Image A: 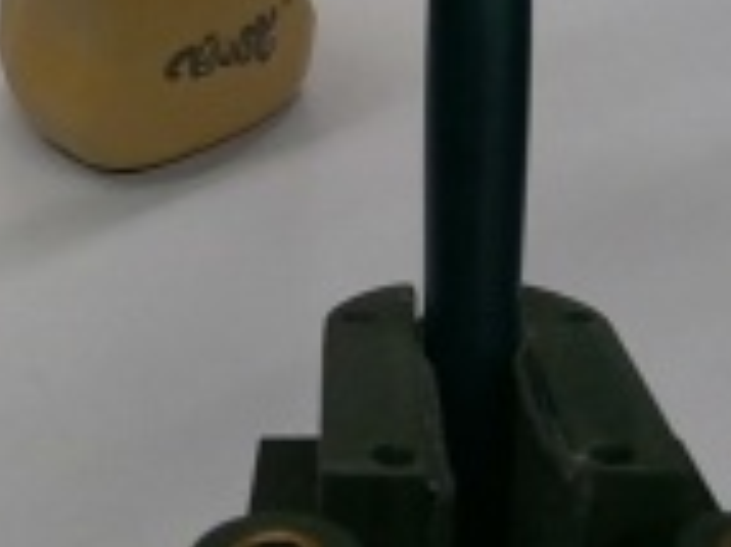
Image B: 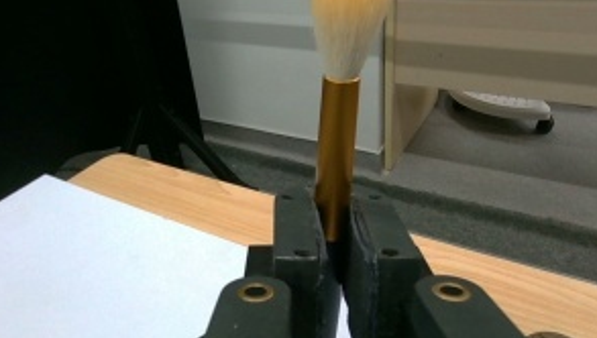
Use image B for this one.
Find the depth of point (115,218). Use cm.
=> Roughly 43.8 cm from the viewpoint.
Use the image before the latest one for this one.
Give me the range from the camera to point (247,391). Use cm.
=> 24.2 cm or so.
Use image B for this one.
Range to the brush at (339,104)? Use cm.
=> The depth is 9.1 cm.
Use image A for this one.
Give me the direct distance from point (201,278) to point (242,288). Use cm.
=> 1.0 cm or so.
